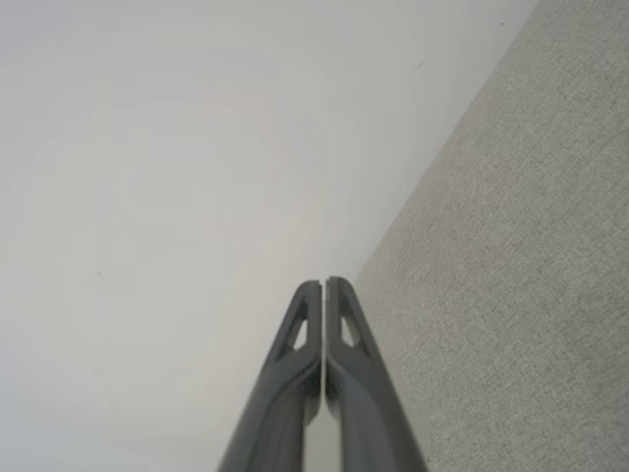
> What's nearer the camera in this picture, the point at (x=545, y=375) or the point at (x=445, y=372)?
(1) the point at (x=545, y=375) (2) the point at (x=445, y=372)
1
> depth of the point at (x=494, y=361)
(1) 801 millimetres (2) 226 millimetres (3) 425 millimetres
2
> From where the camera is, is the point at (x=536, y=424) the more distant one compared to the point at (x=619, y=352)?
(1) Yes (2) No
1
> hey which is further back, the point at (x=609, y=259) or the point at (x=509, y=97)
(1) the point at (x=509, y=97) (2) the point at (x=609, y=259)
1
